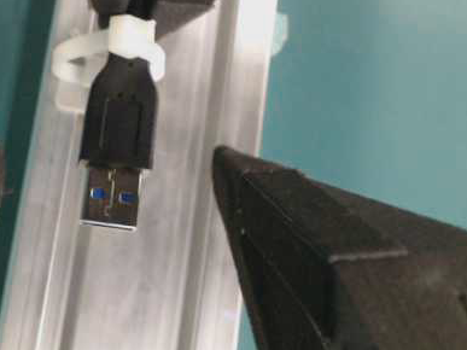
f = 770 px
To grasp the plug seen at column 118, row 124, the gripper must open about 14 millimeters.
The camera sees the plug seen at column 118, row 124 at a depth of 156 millimeters.
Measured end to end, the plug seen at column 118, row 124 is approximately 35 millimeters.
